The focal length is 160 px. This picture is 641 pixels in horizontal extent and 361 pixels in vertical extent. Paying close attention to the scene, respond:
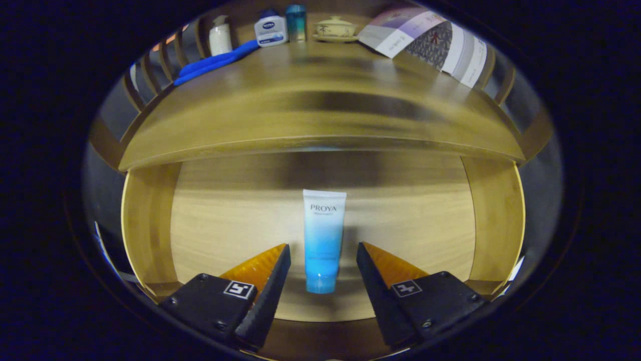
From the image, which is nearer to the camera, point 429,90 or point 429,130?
point 429,130

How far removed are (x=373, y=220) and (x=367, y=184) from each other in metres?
0.048

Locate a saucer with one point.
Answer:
[336, 39]

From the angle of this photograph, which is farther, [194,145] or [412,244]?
[412,244]

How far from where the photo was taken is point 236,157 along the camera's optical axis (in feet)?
0.641

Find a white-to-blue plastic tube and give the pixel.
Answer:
(324, 236)

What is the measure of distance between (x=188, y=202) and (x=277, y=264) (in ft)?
0.592

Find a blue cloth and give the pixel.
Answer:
(215,62)

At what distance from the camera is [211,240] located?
5.91 inches

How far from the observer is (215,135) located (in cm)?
8.2

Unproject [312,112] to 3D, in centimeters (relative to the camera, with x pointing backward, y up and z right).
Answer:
(-8.7, 4.8, -0.7)

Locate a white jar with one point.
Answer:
[220, 38]

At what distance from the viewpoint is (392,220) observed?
6.46 inches

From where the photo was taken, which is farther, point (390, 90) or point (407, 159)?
point (407, 159)

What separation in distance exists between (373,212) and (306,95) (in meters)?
0.145

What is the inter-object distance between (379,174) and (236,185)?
0.178m

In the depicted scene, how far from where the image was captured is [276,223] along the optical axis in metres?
0.164

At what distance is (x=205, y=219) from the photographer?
161 millimetres

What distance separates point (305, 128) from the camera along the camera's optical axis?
0.083 m

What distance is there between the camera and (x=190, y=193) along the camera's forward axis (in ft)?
0.569

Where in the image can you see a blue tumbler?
[296,23]

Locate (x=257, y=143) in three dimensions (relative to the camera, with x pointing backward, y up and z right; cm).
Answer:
(-8.2, 2.5, -3.8)

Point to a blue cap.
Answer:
(269, 13)
